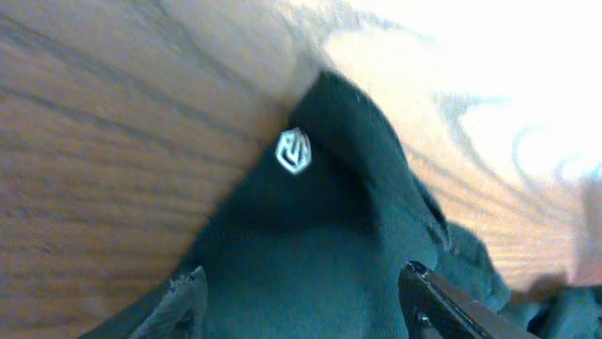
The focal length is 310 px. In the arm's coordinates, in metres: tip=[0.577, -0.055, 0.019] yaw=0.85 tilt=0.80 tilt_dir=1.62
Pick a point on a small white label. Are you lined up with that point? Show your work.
Small white label: at (293, 149)
Where the gripper would land if lowered straight down: (268, 264)
Gap right in the picture ≈ 0.011 m
Gap up in the picture ≈ 0.043 m
Picture right, in the arm's axes = (cos(yaw), sin(yaw)) = (cos(0.85), sin(0.85)) = (0.660, 0.751)
Picture up, in the arm's axes = (-sin(yaw), cos(yaw)) = (-0.751, 0.660)
Move = gap right × picture right + gap up × picture up = 0.011 × (0.660, 0.751) + 0.043 × (-0.751, 0.660) = (-0.025, 0.037) m
Goal = tip + move = (0.577, -0.055) + (-0.025, 0.037) = (0.552, -0.018) m
Distance to move = √((-0.025)² + 0.037²) = 0.045 m
Lined up (within 0.02 m)? 0.045 ≥ 0.02, so no
